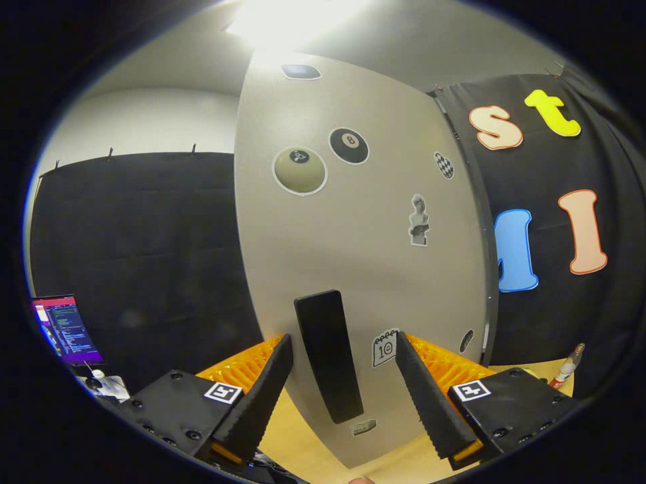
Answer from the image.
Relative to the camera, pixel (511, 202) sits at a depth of 48 centimetres.
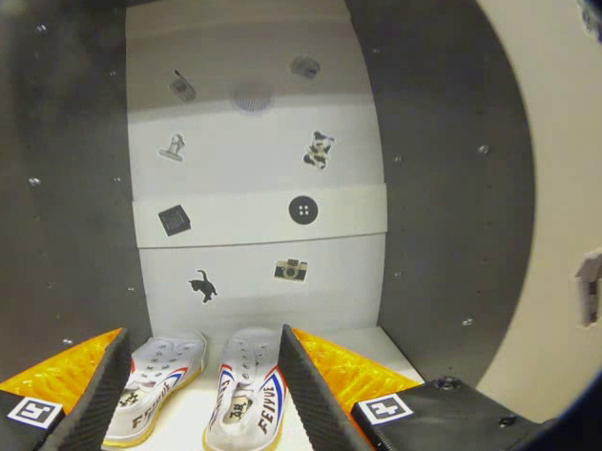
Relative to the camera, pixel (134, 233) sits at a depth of 36 centimetres.
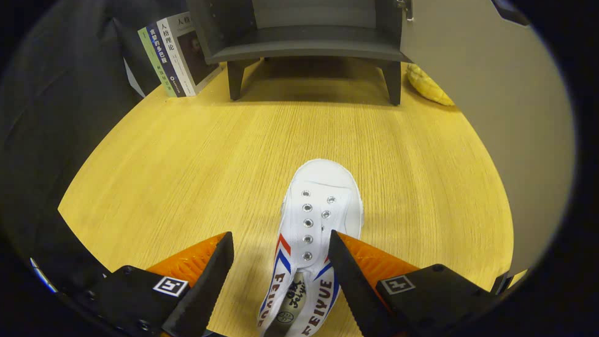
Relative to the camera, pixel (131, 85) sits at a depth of 58 centimetres.
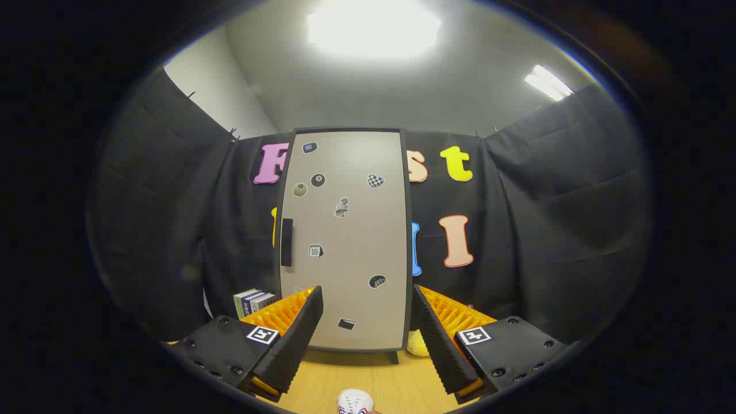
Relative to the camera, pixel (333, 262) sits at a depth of 47 centimetres.
